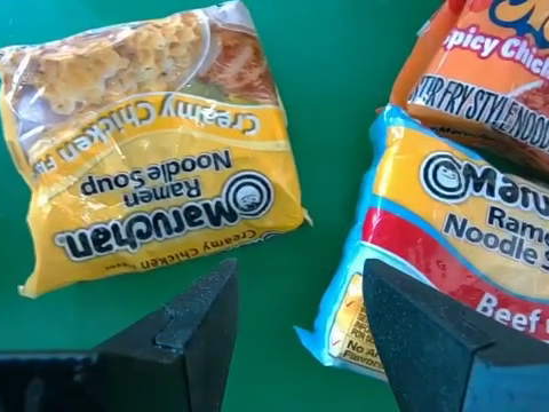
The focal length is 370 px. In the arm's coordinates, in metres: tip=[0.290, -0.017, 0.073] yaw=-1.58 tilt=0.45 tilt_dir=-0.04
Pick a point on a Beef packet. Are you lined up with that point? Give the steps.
Beef packet: at (471, 252)
Where the gripper would land: (287, 263)
Offset right in the image ≈ 0.070 m
Offset up in the image ≈ 0.007 m
Image right, in the arm's axes = (cos(yaw), sin(yaw)) = (cos(-1.58), sin(-1.58)) = (-0.009, -1.000)
Image up, in the arm's axes = (-sin(yaw), cos(yaw)) = (1.000, -0.009)
Move = offset right × image right + offset up × image up = 0.070 × (-0.009, -1.000) + 0.007 × (1.000, -0.009) = (0.006, -0.070) m
Target = tip + move = (0.290, -0.017) + (0.006, -0.070) = (0.296, -0.087) m
Distance to move = √(0.006² + (-0.070)²) = 0.070 m
Lined up (within 0.02 m)? 0.070 ≥ 0.02, so no
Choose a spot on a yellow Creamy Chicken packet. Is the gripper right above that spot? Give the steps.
Yellow Creamy Chicken packet: at (157, 150)
Where the gripper would land: (287, 263)
Offset right in the image ≈ -0.058 m
Offset up in the image ≈ 0.051 m
Image right, in the arm's axes = (cos(yaw), sin(yaw)) = (cos(-1.58), sin(-1.58)) = (-0.009, -1.000)
Image up, in the arm's axes = (-sin(yaw), cos(yaw)) = (1.000, -0.009)
Move = offset right × image right + offset up × image up = -0.058 × (-0.009, -1.000) + 0.051 × (1.000, -0.009) = (0.052, 0.058) m
Target = tip + move = (0.290, -0.017) + (0.052, 0.058) = (0.342, 0.041) m
Distance to move = √(0.052² + 0.058²) = 0.078 m
Lined up (within 0.02 m)? 0.078 ≥ 0.02, so no
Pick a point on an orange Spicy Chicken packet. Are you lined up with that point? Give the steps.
Orange Spicy Chicken packet: at (540, 69)
Where the gripper would land: (287, 263)
Offset right in the image ≈ 0.103 m
Offset up in the image ≈ 0.082 m
Image right, in the arm's axes = (cos(yaw), sin(yaw)) = (cos(-1.58), sin(-1.58)) = (-0.009, -1.000)
Image up, in the arm's axes = (-sin(yaw), cos(yaw)) = (1.000, -0.009)
Move = offset right × image right + offset up × image up = 0.103 × (-0.009, -1.000) + 0.082 × (1.000, -0.009) = (0.081, -0.104) m
Target = tip + move = (0.290, -0.017) + (0.081, -0.104) = (0.371, -0.121) m
Distance to move = √(0.081² + (-0.104)²) = 0.132 m
Lined up (within 0.02 m)? 0.132 ≥ 0.02, so no
